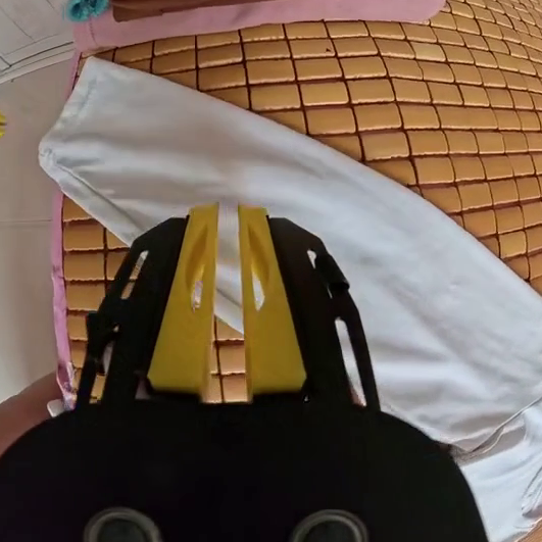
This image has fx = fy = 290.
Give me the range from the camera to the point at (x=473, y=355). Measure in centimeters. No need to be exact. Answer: It's about 27 cm away.
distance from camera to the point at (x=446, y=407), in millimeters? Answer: Its depth is about 268 mm.
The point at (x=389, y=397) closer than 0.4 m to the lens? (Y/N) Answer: Y
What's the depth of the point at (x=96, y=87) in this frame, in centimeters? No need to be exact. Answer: I'd estimate 22 cm.
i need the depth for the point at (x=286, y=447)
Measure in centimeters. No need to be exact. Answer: Roughly 5 cm.
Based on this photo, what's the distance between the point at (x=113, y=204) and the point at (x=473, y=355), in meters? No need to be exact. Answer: Estimated: 0.39 m.
